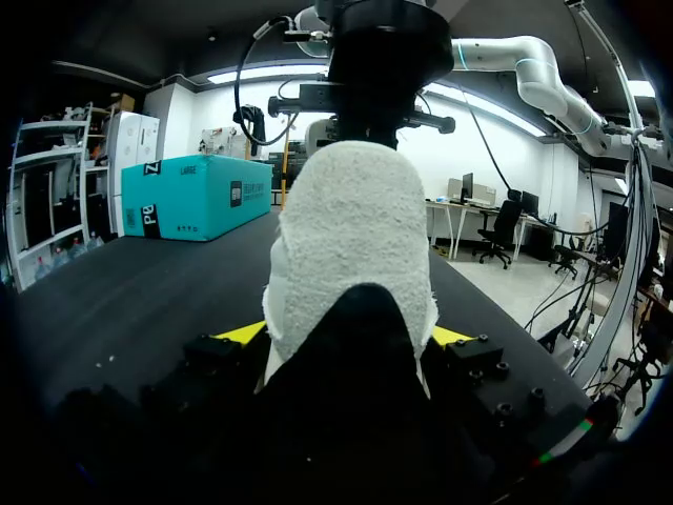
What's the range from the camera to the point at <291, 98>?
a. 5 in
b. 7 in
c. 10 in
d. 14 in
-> a.
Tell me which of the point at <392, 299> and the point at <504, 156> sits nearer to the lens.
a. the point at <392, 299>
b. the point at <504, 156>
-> a.
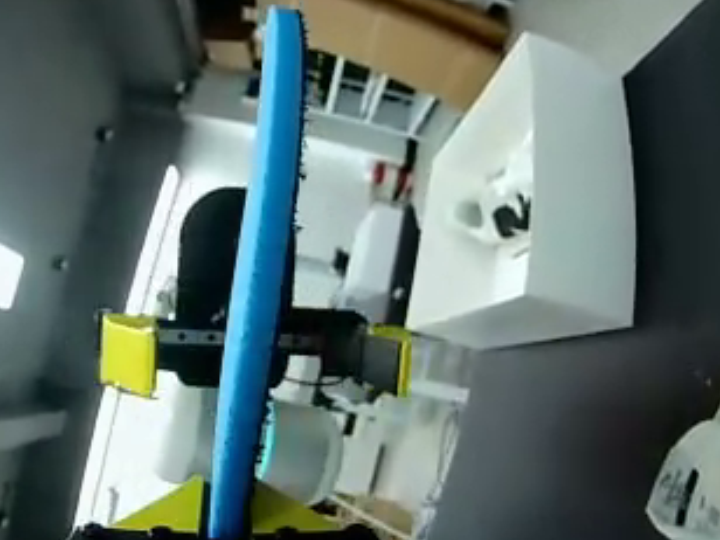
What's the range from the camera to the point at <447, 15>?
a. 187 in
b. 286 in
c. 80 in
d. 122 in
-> d.
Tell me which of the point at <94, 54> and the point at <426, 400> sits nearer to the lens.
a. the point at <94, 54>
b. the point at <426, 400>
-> b.
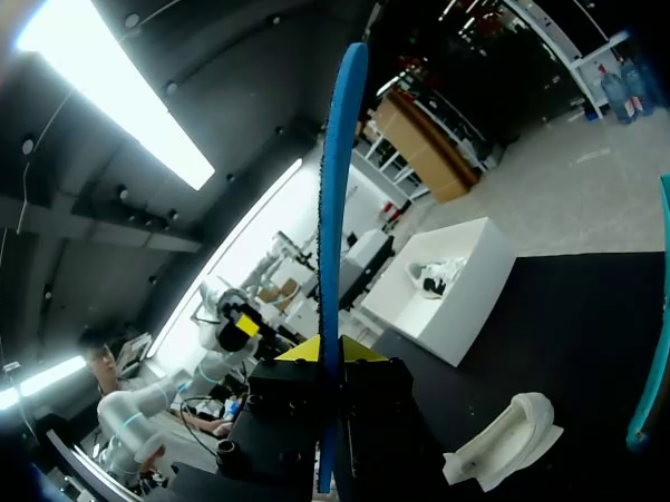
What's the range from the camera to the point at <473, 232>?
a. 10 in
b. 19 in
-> b.
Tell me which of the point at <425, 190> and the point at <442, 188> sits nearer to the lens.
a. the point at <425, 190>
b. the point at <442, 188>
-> b.
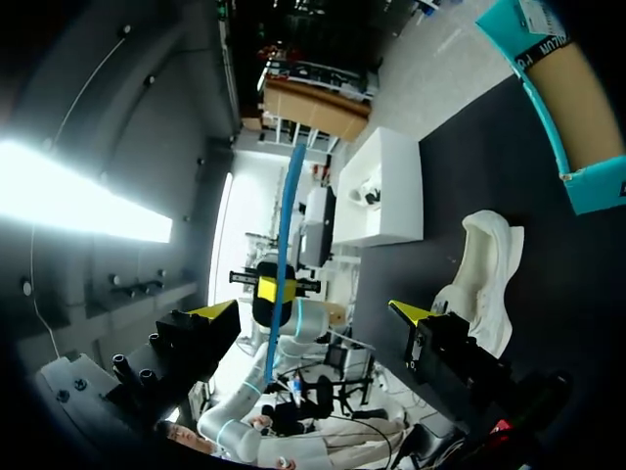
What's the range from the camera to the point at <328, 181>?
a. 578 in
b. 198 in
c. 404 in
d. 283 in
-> b.
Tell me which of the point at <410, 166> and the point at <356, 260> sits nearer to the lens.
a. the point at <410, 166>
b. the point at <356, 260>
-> a.
